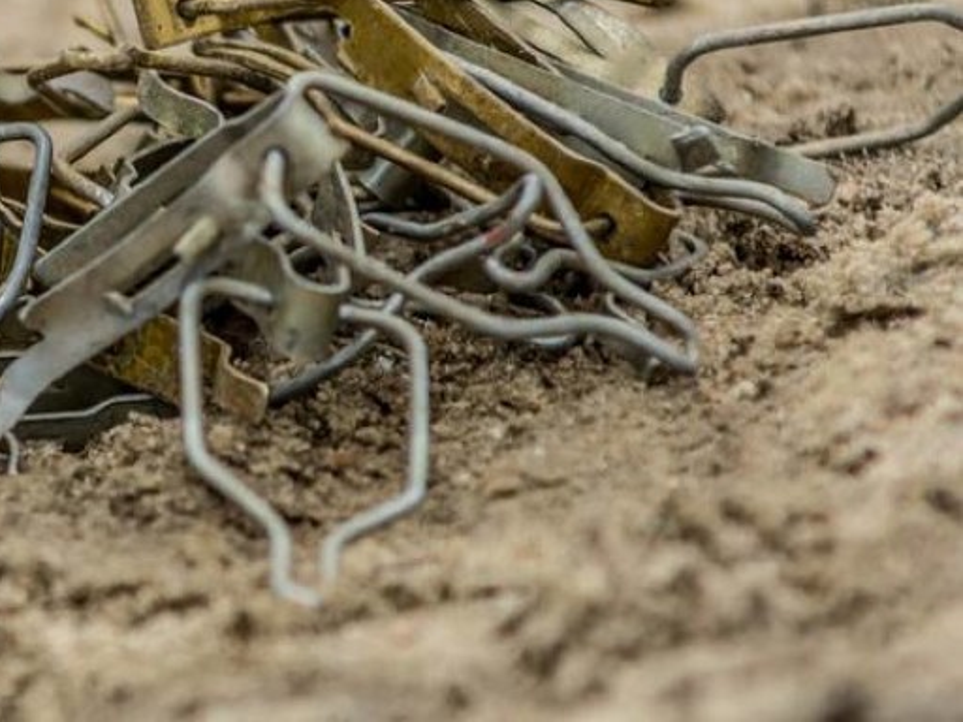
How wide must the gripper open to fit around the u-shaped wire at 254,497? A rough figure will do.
3 centimeters
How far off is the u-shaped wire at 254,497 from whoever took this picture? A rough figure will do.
27 centimeters
